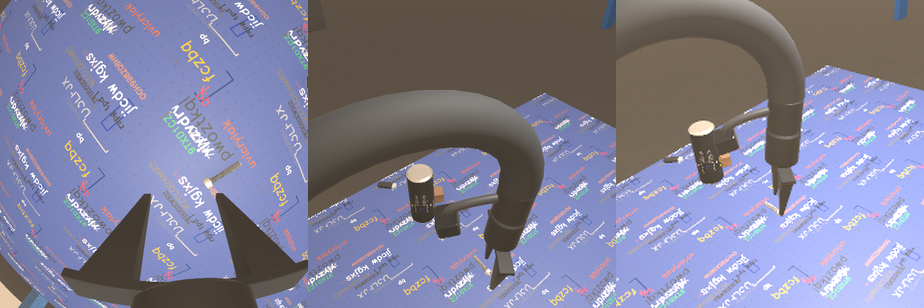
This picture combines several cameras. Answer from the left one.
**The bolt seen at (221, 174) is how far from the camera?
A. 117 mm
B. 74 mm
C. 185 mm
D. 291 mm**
C

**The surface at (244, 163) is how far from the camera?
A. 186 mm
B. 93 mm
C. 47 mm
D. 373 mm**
A

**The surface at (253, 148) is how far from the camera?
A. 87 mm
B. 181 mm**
B

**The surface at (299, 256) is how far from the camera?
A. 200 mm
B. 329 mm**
A

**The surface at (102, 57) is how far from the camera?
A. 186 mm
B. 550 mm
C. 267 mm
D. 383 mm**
A

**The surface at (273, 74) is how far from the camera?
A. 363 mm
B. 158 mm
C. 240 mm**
B

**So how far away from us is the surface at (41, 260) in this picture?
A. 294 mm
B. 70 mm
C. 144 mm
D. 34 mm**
A

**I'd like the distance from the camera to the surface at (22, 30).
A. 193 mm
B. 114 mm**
A

